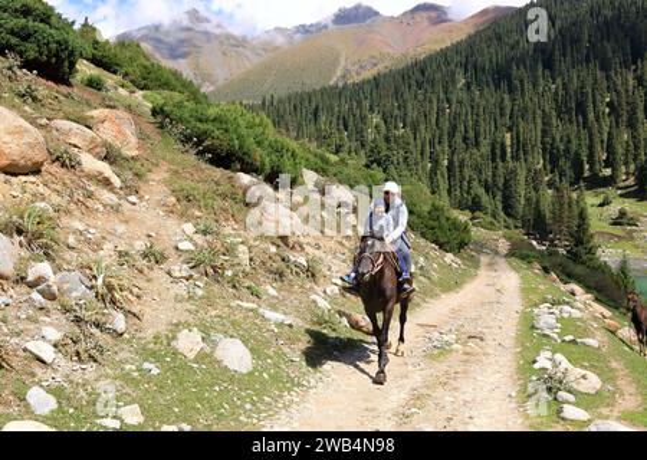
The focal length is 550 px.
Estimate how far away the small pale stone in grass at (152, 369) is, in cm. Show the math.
Edge pixels: (142, 363), (159, 373)
True size ≈ 32.4 cm
Size in pixels = √((159 - 142)² + (373 - 363)²) = 20 px
Distance = focal length · true size / size in pixels = 550 · 32.4 / 20 = 891.0 cm
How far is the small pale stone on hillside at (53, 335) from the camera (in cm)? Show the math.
Edge pixels: (40, 329), (61, 340)
True size ≈ 36.5 cm
Size in pixels = √((61 - 40)² + (340 - 329)²) = 24 px
Distance = focal length · true size / size in pixels = 550 · 36.5 / 24 = 836.5 cm
